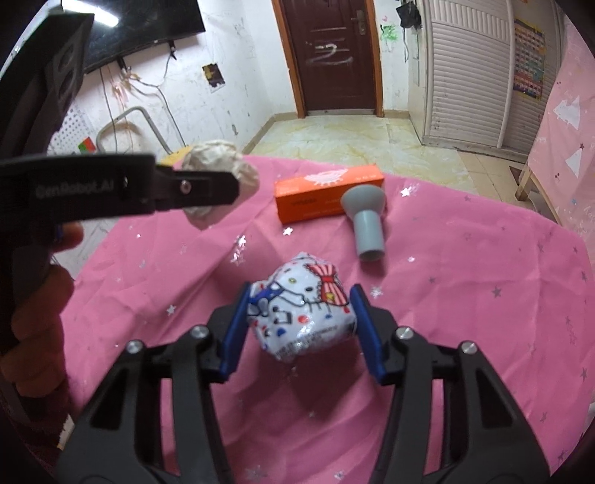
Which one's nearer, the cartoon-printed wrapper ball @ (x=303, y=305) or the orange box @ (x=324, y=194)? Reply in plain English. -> The nearer one is the cartoon-printed wrapper ball.
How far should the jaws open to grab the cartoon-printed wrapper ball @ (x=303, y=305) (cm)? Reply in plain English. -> That'd be about 4.7 centimeters.
